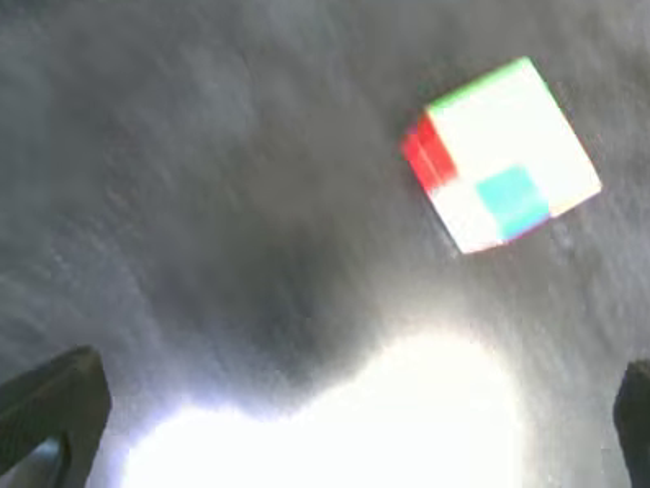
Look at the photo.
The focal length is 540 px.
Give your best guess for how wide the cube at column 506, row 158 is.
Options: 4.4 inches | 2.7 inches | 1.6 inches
2.7 inches

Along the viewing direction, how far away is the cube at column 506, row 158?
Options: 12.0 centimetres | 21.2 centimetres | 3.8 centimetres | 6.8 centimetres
21.2 centimetres

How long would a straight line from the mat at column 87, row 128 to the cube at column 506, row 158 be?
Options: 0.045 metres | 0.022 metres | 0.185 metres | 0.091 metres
0.185 metres

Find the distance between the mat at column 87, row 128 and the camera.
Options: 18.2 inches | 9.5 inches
9.5 inches

